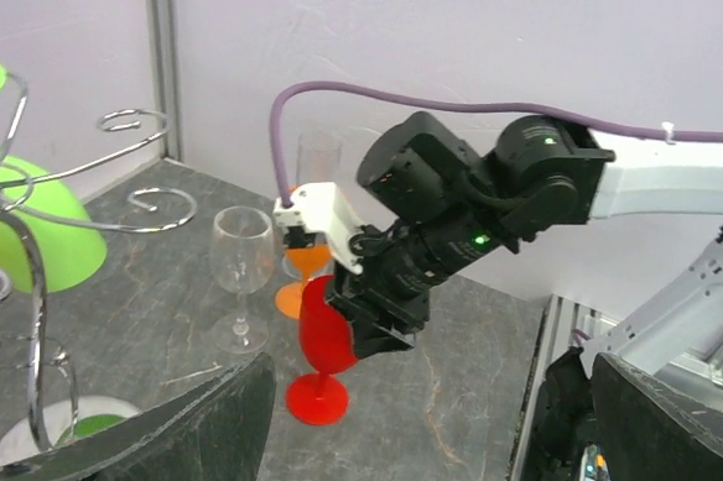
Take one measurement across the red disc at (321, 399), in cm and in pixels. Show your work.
Actual size: about 7.1 cm
Edge pixels: (286, 399), (347, 399)
Apparent size = 347 - 286 = 61 px
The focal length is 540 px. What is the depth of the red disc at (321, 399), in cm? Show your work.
Depth = focal length * actual size / apparent size = 540 * 7.1 / 61 = 62.9 cm
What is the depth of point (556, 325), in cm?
86.6
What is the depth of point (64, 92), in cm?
71.4
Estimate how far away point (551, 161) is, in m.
0.354
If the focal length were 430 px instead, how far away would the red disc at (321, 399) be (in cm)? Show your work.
Depth = focal length * actual size / apparent size = 430 * 7.1 / 61 = 50.0 cm
